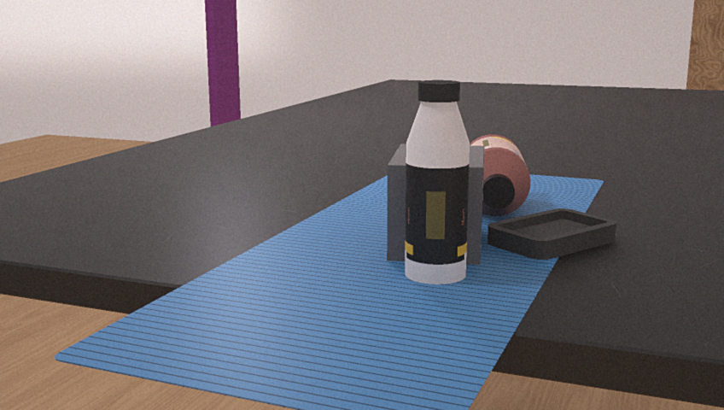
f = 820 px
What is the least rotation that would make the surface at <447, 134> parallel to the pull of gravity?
Approx. 19°
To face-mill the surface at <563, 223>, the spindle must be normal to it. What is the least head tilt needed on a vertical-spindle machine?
Approx. 1°
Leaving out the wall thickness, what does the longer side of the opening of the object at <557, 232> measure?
Approx. 0.087 m
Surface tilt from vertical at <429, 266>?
Approx. 1°
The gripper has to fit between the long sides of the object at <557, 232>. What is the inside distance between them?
Approx. 0.051 m
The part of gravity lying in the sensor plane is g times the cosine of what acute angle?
Approx. 14°
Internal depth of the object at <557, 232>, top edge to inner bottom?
Approx. 0.008 m
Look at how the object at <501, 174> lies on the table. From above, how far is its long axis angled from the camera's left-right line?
Approx. 84°
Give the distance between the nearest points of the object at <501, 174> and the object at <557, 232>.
Approx. 0.020 m
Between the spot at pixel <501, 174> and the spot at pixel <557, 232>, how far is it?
Approx. 0.079 m
